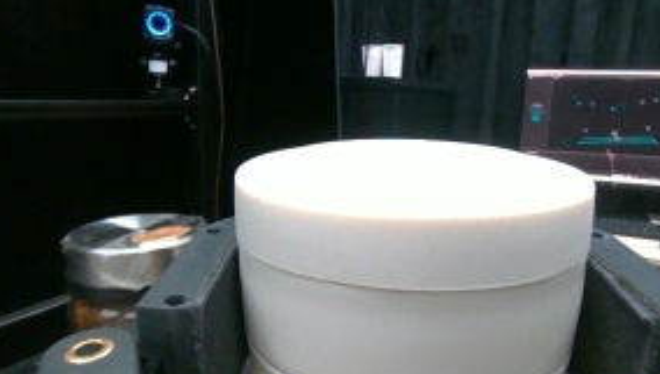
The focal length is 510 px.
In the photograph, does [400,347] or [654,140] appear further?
[654,140]

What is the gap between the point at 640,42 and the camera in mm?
1938

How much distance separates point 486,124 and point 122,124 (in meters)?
1.640

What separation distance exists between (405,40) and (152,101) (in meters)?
1.577

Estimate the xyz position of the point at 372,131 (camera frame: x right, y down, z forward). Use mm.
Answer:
(152, -191, 1763)

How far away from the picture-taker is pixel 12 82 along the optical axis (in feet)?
3.322

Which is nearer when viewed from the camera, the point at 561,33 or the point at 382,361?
the point at 382,361

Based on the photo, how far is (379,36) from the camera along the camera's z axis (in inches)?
101.72

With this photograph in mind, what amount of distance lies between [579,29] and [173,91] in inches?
65.62

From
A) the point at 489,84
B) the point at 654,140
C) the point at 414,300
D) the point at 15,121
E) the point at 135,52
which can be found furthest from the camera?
the point at 489,84

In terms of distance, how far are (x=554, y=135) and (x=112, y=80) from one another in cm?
155.2

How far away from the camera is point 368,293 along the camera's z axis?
0.061 metres

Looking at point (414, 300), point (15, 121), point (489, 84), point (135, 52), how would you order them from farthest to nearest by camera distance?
point (489, 84), point (135, 52), point (15, 121), point (414, 300)

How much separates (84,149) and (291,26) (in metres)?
0.538

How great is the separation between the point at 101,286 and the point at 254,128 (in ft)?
3.771

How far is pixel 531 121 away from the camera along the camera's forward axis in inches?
77.56

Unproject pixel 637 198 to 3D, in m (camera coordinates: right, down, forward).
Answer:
(1.188, 0.044, 1.884)

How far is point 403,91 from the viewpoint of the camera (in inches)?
69.04

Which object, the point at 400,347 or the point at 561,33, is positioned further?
the point at 561,33

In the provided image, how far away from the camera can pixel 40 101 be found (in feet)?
3.371

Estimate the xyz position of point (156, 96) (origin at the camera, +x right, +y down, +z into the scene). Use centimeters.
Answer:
(-42.7, -22.3, 129.0)

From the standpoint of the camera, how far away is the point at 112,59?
1.198 metres

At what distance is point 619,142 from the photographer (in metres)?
1.816
